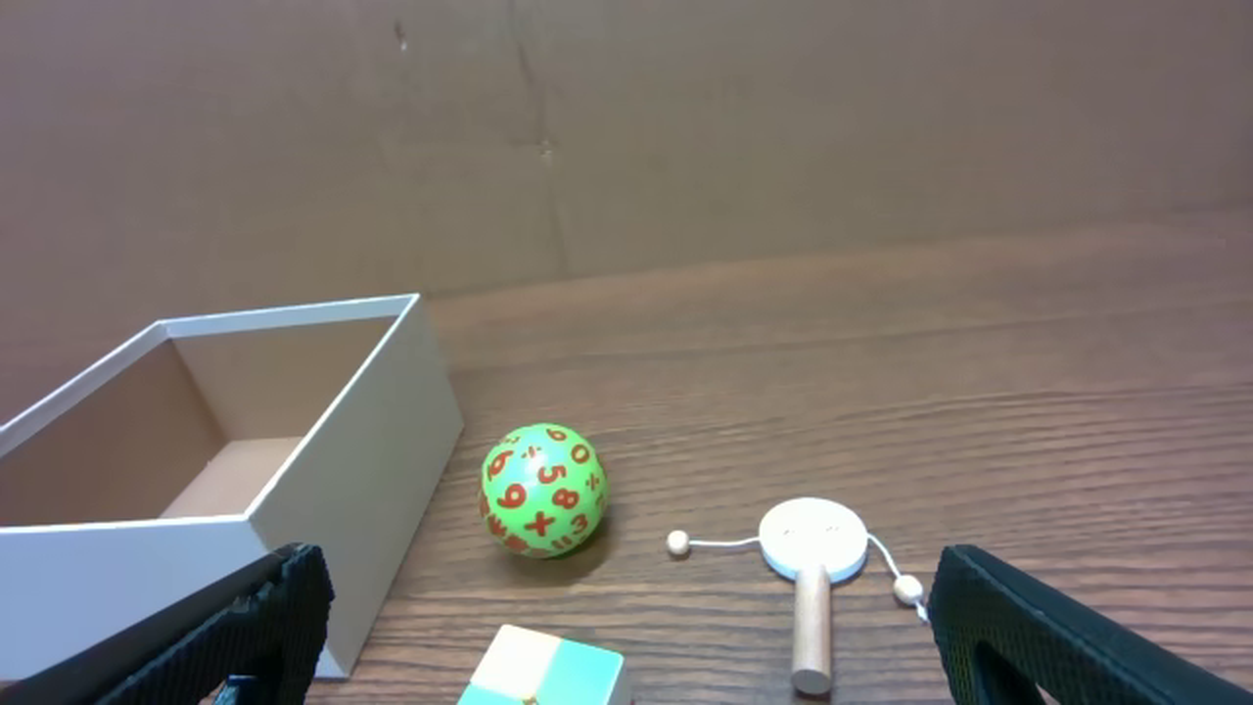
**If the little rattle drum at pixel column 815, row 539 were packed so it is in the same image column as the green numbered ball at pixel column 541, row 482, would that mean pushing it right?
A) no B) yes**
A

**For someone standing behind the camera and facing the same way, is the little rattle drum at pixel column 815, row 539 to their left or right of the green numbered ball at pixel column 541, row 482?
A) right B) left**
A

